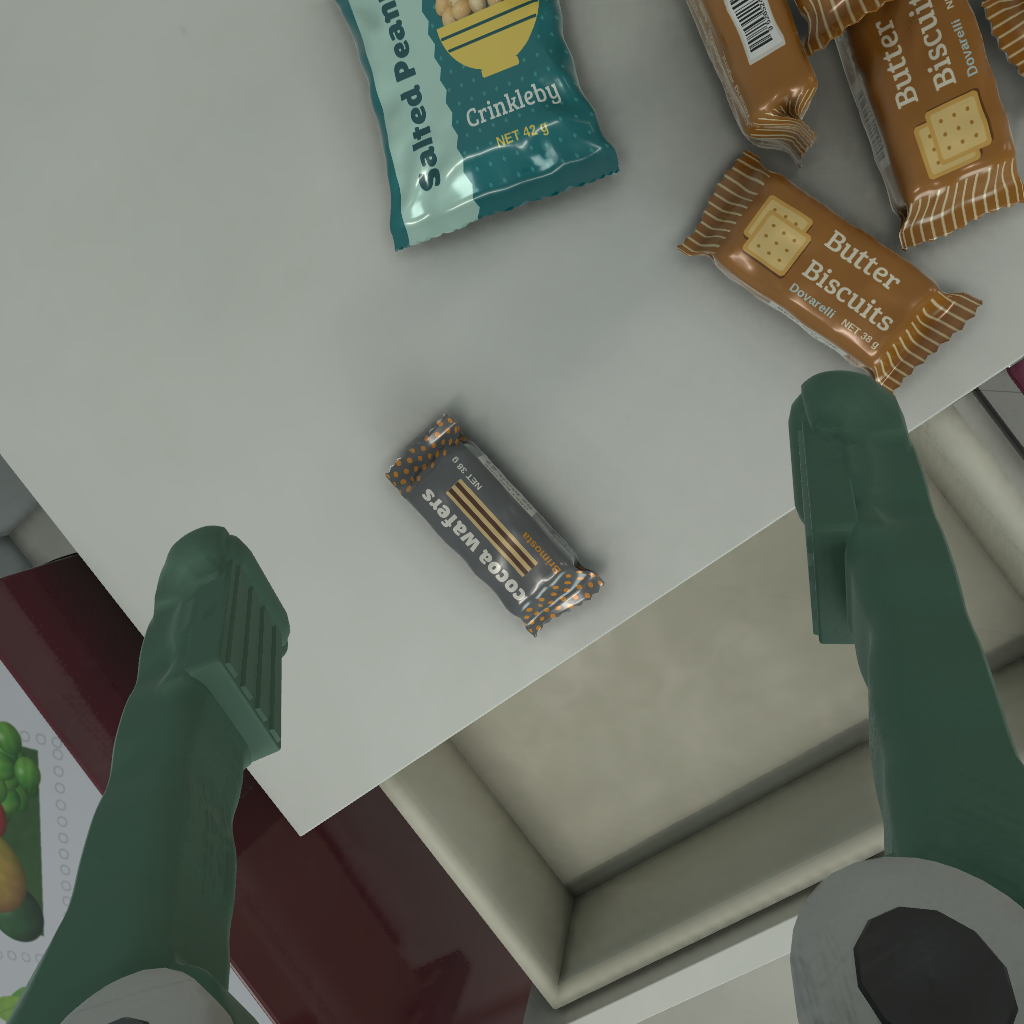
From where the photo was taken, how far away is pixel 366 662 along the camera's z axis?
39.6 cm

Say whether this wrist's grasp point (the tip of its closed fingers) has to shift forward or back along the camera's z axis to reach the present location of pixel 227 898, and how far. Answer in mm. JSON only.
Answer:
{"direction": "back", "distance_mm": 48}

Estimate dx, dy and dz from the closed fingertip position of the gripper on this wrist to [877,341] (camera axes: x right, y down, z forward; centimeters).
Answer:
(14.7, -6.9, 14.9)

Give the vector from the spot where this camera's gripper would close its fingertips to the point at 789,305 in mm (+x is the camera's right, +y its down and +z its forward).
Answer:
(114, -86, 155)

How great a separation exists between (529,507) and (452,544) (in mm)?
42

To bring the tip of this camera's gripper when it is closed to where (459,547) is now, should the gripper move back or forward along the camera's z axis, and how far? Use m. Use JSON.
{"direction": "forward", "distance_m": 0.207}

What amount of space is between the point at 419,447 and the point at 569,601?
106 millimetres

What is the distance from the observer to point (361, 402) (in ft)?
1.205

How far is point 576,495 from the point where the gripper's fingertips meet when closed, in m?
0.218

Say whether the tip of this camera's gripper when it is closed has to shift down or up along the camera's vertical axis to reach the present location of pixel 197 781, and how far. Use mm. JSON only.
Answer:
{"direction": "down", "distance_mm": 35}

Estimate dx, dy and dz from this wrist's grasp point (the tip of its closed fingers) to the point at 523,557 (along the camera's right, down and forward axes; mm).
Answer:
(5, 21, 199)

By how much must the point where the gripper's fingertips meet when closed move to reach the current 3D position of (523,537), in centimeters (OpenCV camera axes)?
(0.5, 1.1, 19.8)

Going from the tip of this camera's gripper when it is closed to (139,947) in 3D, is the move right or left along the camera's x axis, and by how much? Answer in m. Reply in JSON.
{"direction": "left", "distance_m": 0.038}

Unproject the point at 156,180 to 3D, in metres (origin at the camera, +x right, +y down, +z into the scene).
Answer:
(-0.186, -0.173, 0.369)

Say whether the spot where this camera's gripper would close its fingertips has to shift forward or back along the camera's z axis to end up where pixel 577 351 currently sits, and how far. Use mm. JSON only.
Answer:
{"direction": "forward", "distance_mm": 203}

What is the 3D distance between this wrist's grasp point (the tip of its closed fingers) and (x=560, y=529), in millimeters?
222

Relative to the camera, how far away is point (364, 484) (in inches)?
14.79

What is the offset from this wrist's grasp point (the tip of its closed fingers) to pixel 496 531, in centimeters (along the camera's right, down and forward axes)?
(-0.8, 0.9, 20.0)

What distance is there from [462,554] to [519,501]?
38 mm

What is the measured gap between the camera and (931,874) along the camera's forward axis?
53mm
